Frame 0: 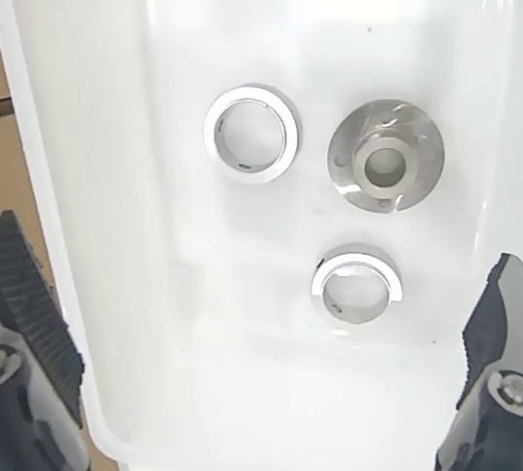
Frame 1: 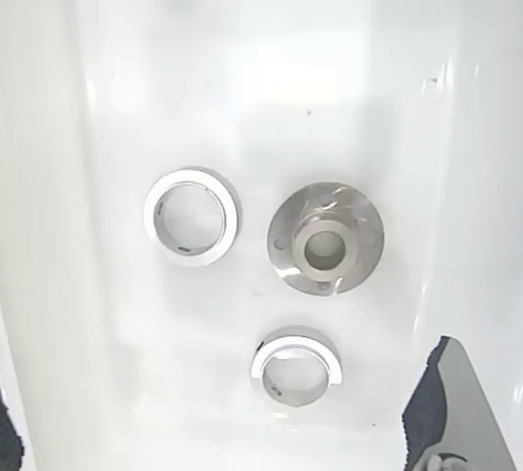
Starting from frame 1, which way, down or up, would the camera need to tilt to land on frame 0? down
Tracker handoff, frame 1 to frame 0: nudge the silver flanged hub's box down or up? up
